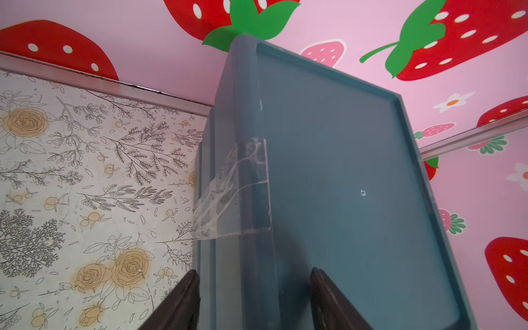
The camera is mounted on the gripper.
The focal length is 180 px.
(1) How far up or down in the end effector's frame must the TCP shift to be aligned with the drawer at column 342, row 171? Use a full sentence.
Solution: The TCP, moving up or down in the end effector's frame to center on the drawer at column 342, row 171, needs to go 2.6 cm up.
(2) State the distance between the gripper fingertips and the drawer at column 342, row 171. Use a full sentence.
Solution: The gap between the jaw tips and the drawer at column 342, row 171 is about 9.1 cm.
